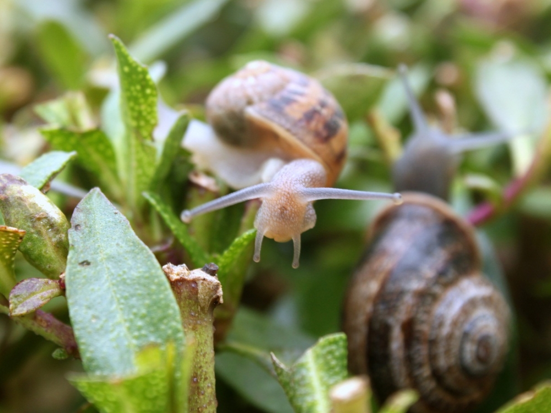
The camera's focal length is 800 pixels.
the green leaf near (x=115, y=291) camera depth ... 0.120 metres.
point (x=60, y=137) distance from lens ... 0.149 metres.
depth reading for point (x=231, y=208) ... 0.153 metres.
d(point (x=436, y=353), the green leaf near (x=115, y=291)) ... 0.073 metres.
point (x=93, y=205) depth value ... 0.126 metres.
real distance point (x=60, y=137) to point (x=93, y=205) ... 0.029 metres.
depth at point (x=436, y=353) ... 0.163 metres.
